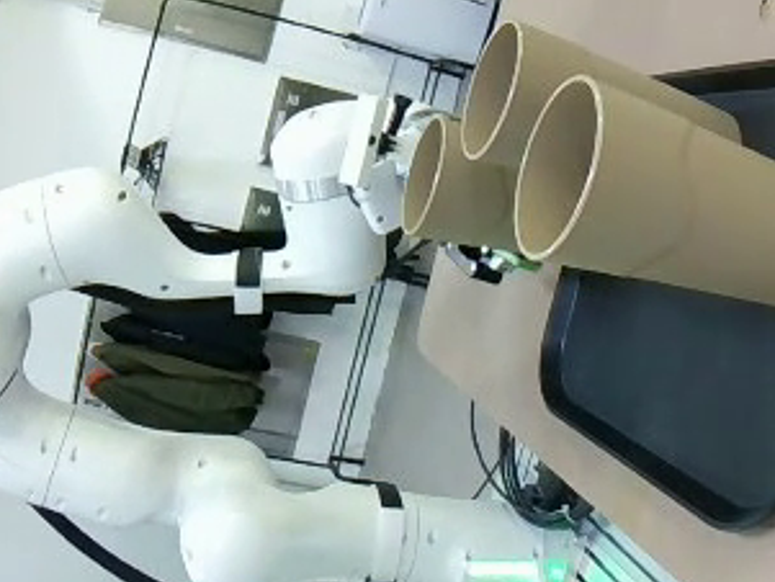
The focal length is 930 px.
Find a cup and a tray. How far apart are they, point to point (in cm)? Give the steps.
Cup: at (632, 191), depth ≈ 38.2 cm
Tray: at (701, 387), depth ≈ 55.2 cm
Gap in the image plane ≈ 11.7 cm
Depth gap = 55.2 - 38.2 = 17.0 cm
Total distance = sqrt(gap in the image plane^2 + depth gap^2) = sqrt(11.7^2 + 17.0^2) = 20.6 cm
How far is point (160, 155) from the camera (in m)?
4.031
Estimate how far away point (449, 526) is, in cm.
97.9
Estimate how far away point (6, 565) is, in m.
4.283
